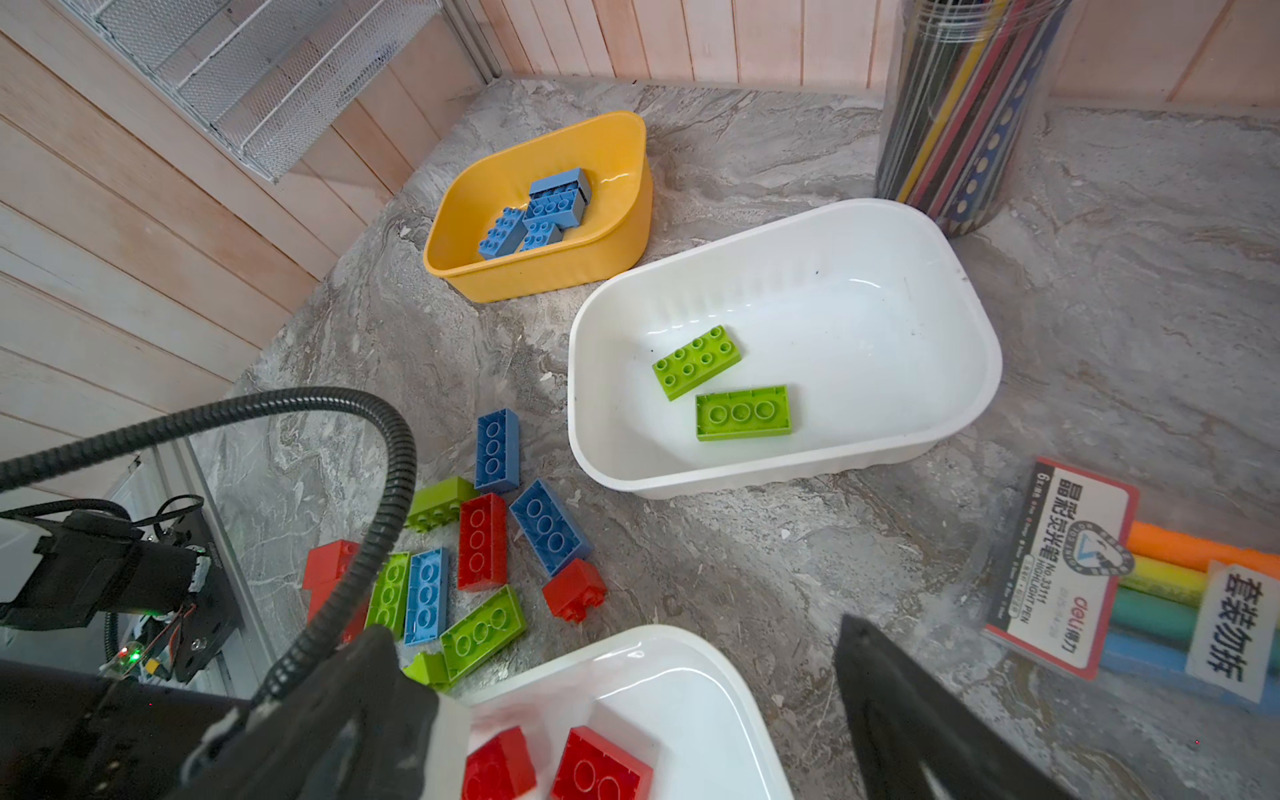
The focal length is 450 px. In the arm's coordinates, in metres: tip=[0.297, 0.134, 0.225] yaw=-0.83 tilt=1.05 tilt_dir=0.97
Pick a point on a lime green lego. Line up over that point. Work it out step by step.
Lime green lego: at (709, 354)
Spot straight below the gripper: (721, 661)
Error right in the picture ≈ 0.010 m (measured in the arm's xy plane; from this camera angle, the point appears left of the landing spot)
Error up in the picture ≈ 0.196 m
Picture right, in the arm's axes = (cos(yaw), sin(yaw)) = (cos(-0.83), sin(-0.83)) = (0.675, -0.738)
Picture up, in the arm's axes = (-sin(yaw), cos(yaw)) = (0.738, 0.675)
Move = error right · picture right + error up · picture up = 0.010 · (0.675, -0.738) + 0.196 · (0.738, 0.675) = (0.151, 0.125) m
New position = tip + move = (0.297, 0.134) + (0.151, 0.125) = (0.448, 0.259) m
Distance to move = √(0.151² + 0.125²) = 0.196 m
Lined up before the move (within 0.02 m)? 0.196 ≥ 0.02, so no
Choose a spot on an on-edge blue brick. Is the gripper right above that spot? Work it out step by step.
On-edge blue brick: at (495, 426)
Spot straight below the gripper: (721, 661)
Error right in the picture ≈ -0.180 m
Error up in the picture ≈ 0.173 m
Picture right, in the arm's axes = (cos(yaw), sin(yaw)) = (cos(-0.83), sin(-0.83)) = (0.675, -0.738)
Picture up, in the arm's axes = (-sin(yaw), cos(yaw)) = (0.738, 0.675)
Move = error right · picture right + error up · picture up = -0.180 · (0.675, -0.738) + 0.173 · (0.738, 0.675) = (0.006, 0.250) m
New position = tip + move = (0.297, 0.134) + (0.006, 0.250) = (0.303, 0.384) m
Distance to move = √(0.006² + 0.250²) = 0.250 m
Lined up (within 0.02 m)? 0.250 ≥ 0.02, so no
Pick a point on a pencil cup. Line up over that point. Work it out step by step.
Pencil cup: at (967, 87)
Spot straight below the gripper: (721, 661)
Error right in the picture ≈ 0.181 m
Error up in the picture ≈ 0.257 m
Picture right, in the arm's axes = (cos(yaw), sin(yaw)) = (cos(-0.83), sin(-0.83)) = (0.675, -0.738)
Picture up, in the arm's axes = (-sin(yaw), cos(yaw)) = (0.738, 0.675)
Move = error right · picture right + error up · picture up = 0.181 · (0.675, -0.738) + 0.257 · (0.738, 0.675) = (0.312, 0.040) m
New position = tip + move = (0.297, 0.134) + (0.312, 0.040) = (0.609, 0.174) m
Distance to move = √(0.312² + 0.040²) = 0.315 m
Lined up before the move (within 0.02 m)? 0.315 ≥ 0.02, so no
